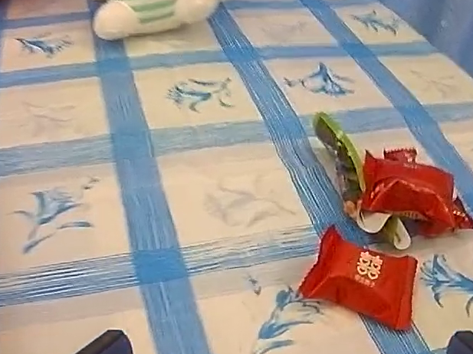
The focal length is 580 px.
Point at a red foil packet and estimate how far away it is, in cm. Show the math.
Position in the image: (367, 281)
Endpoints: (316, 260), (412, 293)
Apparent span = √((412 − 316)² + (293 − 260)²) = 102 px
Real span ≈ 6.0 cm
Distance from the camera = focal length × real span / apparent span = 580 × 6.0 / 102 = 34.1 cm
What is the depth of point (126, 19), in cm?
48.3
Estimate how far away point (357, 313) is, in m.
0.326
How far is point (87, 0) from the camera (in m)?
0.566
